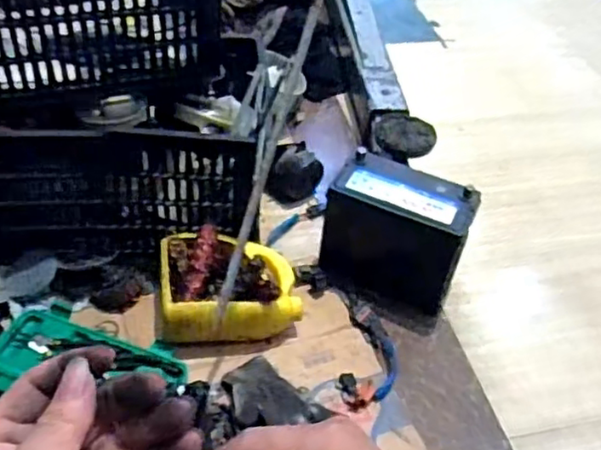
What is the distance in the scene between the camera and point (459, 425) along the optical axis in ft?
3.19

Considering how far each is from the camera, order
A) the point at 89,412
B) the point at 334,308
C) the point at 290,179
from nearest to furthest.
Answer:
the point at 89,412, the point at 334,308, the point at 290,179

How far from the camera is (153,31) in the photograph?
101.6cm

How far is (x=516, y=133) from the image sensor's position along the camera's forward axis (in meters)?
1.80

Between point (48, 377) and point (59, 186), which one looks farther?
point (59, 186)

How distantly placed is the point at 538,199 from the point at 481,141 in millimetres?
280

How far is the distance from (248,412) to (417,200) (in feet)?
1.40

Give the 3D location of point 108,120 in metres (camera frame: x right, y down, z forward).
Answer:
(-0.327, -0.178, 1.092)

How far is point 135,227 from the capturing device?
111.3cm

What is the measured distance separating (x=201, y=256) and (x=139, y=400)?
0.73 meters

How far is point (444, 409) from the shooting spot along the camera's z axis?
99.6 centimetres

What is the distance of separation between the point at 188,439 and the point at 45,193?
84.1 cm

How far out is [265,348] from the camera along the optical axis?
1.04 m

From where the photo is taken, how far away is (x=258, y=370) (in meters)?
0.98

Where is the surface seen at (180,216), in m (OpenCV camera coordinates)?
(-0.207, -0.015, 1.110)

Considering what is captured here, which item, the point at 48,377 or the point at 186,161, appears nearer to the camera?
the point at 48,377

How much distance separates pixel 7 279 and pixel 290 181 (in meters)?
0.55

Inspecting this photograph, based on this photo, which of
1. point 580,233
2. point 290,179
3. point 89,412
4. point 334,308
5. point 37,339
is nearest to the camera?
point 89,412

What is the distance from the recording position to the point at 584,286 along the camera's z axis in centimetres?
136.0

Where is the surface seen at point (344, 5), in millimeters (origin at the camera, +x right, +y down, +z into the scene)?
(116, -582, 1705)

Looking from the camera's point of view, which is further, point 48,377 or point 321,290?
point 321,290

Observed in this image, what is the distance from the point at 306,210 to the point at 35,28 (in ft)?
1.96

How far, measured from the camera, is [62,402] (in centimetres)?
29.2
